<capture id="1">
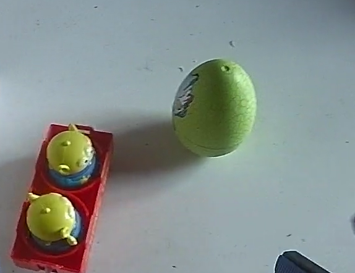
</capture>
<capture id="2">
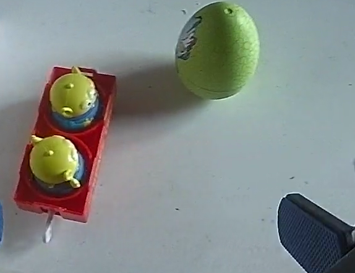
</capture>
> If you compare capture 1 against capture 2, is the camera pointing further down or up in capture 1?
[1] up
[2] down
1
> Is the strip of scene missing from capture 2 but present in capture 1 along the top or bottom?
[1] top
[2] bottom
1
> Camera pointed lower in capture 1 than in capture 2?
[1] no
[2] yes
1
